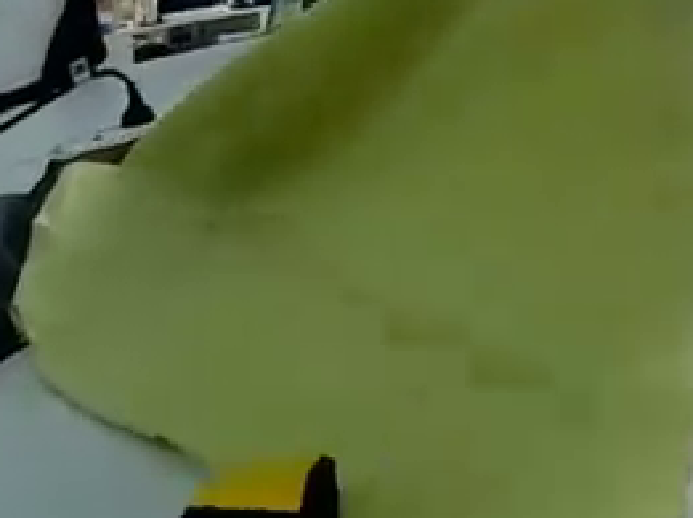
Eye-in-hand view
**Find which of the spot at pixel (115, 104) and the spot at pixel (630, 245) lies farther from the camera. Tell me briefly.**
The farther one is the spot at pixel (115, 104).

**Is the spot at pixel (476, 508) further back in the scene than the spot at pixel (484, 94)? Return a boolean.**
false

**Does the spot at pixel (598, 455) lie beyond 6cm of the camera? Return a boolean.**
true

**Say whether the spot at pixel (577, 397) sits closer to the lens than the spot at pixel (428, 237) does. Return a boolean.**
true

